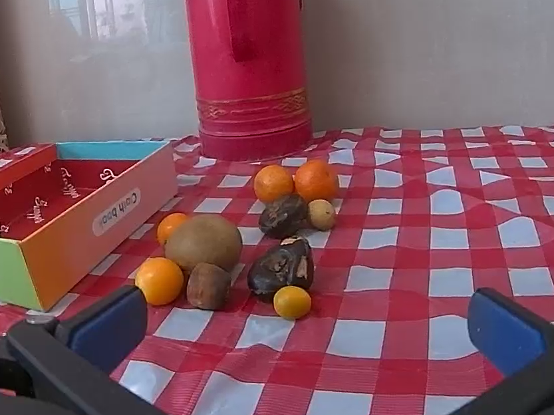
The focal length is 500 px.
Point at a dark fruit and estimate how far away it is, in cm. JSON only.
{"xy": [286, 264], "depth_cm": 29.1}
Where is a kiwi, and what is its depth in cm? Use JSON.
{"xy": [205, 237], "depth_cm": 31.0}
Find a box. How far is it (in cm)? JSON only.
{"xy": [61, 186], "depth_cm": 49.9}
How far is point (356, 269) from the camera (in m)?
0.320
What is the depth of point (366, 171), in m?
0.488
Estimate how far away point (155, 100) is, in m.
0.712
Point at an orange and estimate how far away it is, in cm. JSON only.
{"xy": [161, 279], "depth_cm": 28.8}
